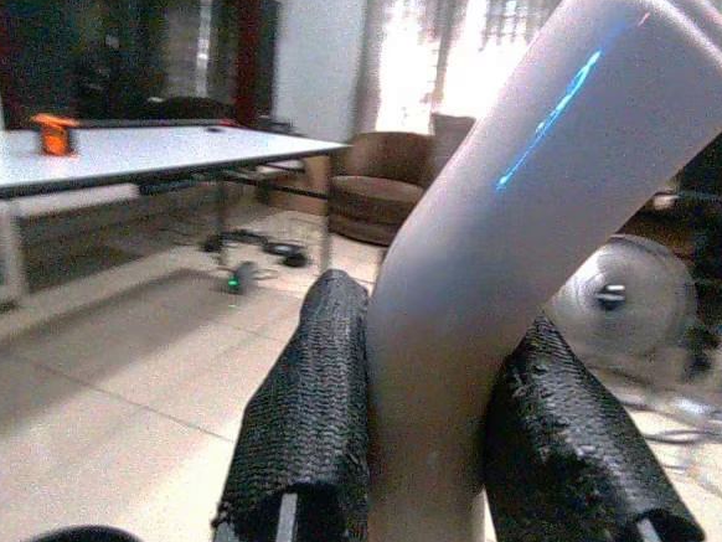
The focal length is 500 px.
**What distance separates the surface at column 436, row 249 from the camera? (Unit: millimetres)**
66 mm

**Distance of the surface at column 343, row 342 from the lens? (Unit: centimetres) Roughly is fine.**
7 cm

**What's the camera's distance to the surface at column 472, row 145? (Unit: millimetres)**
69 mm

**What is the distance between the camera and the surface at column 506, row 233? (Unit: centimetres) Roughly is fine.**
6 cm

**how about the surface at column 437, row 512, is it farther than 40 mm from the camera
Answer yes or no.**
yes

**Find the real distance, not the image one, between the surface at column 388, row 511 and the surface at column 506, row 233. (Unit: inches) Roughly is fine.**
2 in

